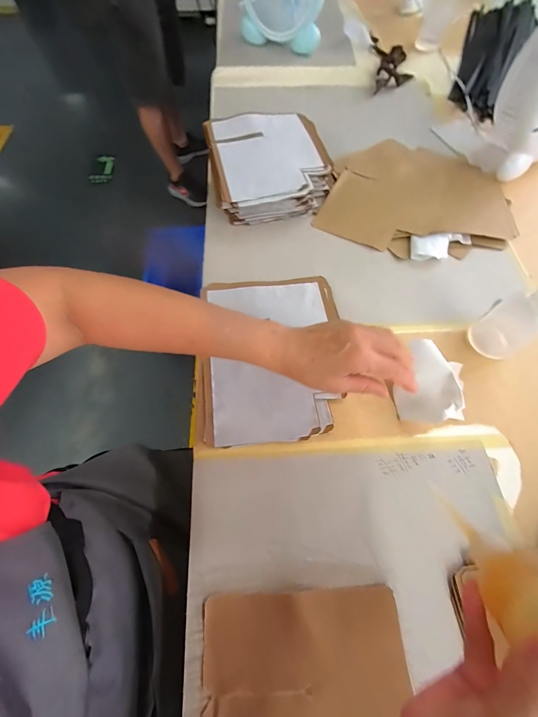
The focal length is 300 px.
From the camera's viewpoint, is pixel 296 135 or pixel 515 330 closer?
pixel 515 330

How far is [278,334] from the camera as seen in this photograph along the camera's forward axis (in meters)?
0.304

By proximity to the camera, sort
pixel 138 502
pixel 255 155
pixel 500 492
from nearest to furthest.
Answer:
pixel 500 492, pixel 138 502, pixel 255 155

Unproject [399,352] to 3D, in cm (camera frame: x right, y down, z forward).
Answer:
(13.1, -0.6, 30.1)

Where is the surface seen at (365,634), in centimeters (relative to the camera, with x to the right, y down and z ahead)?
(9.2, 26.4, 28.9)

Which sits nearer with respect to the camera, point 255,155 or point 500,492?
point 500,492

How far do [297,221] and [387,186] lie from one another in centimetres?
19.3

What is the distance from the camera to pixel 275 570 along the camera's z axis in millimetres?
311

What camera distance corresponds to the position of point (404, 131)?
68.6 cm

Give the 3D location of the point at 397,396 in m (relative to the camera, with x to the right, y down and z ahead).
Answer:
(0.168, 0.050, 0.396)

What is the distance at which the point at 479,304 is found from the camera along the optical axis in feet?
1.594

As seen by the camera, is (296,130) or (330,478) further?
(296,130)

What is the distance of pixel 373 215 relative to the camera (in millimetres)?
536

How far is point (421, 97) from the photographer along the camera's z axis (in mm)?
715

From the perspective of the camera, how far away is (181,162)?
1.682m

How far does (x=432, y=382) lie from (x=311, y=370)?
0.179 meters

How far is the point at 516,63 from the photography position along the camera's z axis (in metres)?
0.512

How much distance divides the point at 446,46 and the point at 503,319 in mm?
855

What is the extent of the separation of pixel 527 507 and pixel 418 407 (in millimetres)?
158

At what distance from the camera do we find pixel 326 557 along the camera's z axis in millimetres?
318

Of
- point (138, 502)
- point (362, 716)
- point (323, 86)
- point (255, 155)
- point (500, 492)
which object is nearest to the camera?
point (362, 716)

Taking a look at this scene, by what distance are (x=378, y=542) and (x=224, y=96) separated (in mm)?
981

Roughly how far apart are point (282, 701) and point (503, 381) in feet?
1.444
